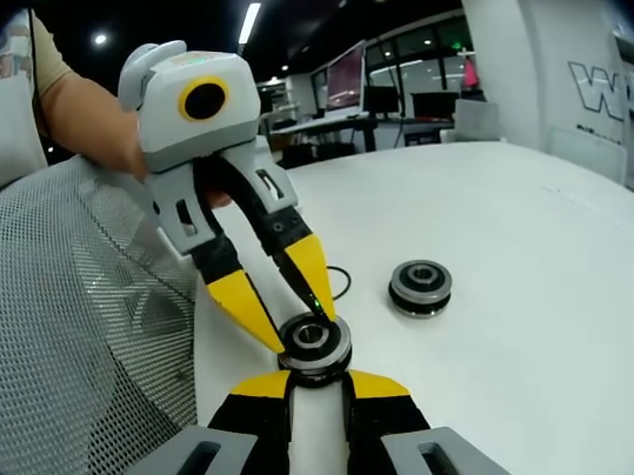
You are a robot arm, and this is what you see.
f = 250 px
depth of the spot at (x=444, y=178)
Answer: 0.392 m.
Which one is more distant from the lens: the spot at (x=242, y=312) or the spot at (x=311, y=181)?
Answer: The spot at (x=311, y=181).
what depth is the spot at (x=233, y=338) at
Answer: 0.151 m.
Could you estimate how far the spot at (x=513, y=347) is from the camera?
Answer: 0.103 m.
Which object, the spot at (x=253, y=54) or the spot at (x=433, y=67), has more distance to the camera?
Answer: The spot at (x=253, y=54).
